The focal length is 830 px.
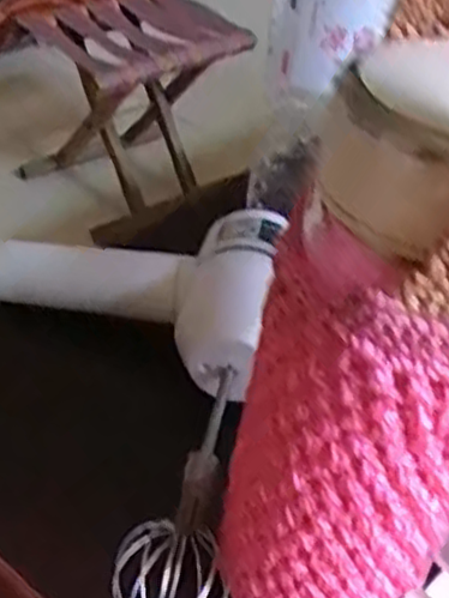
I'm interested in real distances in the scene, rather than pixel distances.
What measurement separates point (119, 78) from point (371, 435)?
120.8 cm

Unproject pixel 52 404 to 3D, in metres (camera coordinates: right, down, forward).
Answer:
(-0.101, 0.062, 0.476)

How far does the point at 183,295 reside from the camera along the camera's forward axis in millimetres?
413

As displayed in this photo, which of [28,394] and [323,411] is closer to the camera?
[323,411]

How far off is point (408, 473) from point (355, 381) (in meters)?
0.040

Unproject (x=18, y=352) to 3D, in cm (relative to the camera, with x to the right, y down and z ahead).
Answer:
(-11.4, 3.0, 45.2)

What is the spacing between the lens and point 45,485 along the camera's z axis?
0.490m

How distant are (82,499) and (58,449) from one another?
3.7 cm

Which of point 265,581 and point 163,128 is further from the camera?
point 163,128

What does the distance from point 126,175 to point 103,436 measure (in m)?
1.246

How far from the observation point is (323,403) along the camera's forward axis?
23.2 cm

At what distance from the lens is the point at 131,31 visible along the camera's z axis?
176.1cm

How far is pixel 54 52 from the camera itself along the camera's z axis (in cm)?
201.8

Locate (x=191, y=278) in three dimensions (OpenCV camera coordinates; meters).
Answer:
(-0.016, -0.010, 0.412)

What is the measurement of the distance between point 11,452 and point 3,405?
0.032m

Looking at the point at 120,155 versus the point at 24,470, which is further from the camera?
the point at 120,155

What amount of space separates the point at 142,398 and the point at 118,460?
4.3 centimetres

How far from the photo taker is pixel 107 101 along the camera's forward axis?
1.435 metres

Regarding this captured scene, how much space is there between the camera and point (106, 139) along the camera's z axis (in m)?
1.576

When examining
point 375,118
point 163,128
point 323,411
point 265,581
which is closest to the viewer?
point 375,118

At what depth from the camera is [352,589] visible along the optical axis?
0.277 meters

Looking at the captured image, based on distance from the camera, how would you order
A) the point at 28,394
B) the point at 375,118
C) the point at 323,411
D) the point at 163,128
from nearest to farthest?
1. the point at 375,118
2. the point at 323,411
3. the point at 28,394
4. the point at 163,128

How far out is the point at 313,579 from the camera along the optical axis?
277 mm
